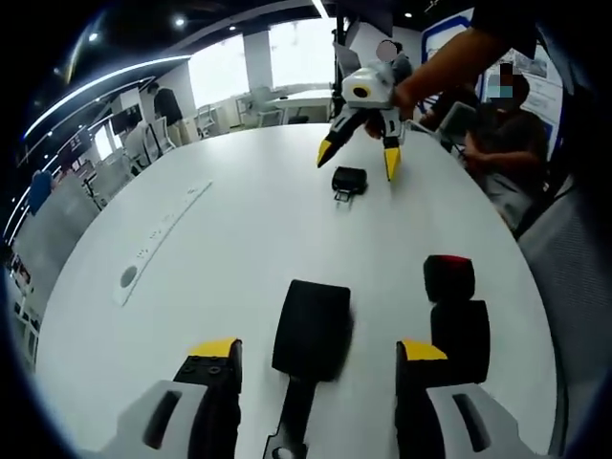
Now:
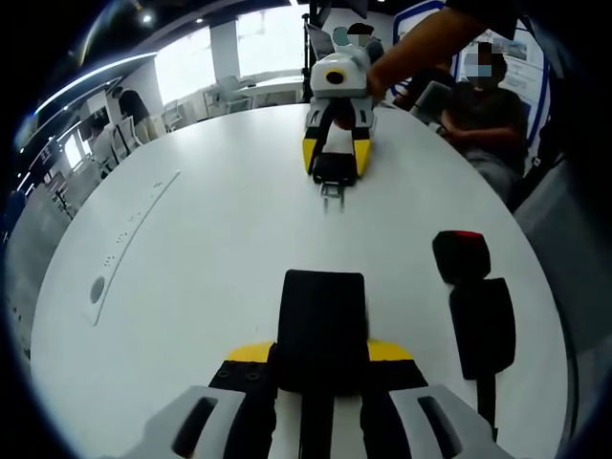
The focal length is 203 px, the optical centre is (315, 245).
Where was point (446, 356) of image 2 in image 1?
hidden
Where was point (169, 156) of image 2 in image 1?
[201, 163]
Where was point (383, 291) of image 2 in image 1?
[374, 301]
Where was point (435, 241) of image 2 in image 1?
[425, 263]
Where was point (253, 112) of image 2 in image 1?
[285, 127]
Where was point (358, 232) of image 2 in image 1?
[360, 250]
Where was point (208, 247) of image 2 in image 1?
[234, 251]
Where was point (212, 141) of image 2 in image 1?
[243, 154]
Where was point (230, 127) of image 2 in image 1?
[262, 141]
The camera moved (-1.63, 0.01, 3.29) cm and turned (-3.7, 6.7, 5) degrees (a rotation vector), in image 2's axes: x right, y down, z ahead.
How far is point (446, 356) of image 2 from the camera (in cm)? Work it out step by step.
Match in image 1: hidden, so can't triangulate
Depth ≈ 10.7 cm
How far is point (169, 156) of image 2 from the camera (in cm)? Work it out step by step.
Match in image 1: (201, 163)
Lens distortion: too large to triangulate
Depth ≈ 36.0 cm
